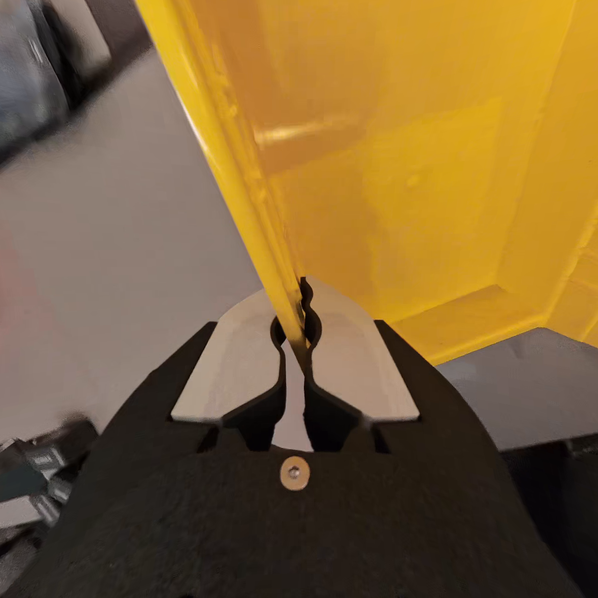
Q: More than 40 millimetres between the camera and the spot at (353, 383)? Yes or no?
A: Yes.
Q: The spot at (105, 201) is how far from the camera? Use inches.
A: 12.7 inches.
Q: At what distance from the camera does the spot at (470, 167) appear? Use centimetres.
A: 16.7 centimetres.
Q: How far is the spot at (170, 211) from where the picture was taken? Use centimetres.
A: 31.0 centimetres.
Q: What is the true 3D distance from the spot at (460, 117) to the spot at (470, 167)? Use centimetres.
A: 3.3 centimetres.
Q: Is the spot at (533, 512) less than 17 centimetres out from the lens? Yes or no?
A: No.
